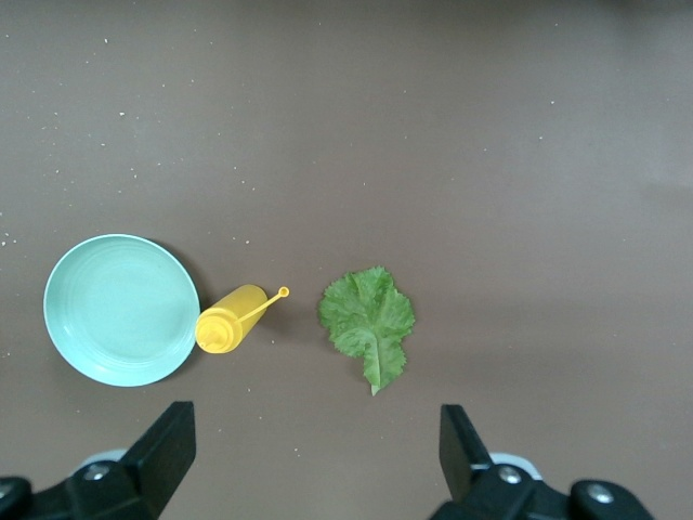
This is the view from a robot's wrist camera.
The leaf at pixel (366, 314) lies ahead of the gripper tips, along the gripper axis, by 38 cm.
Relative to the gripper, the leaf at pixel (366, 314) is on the right.
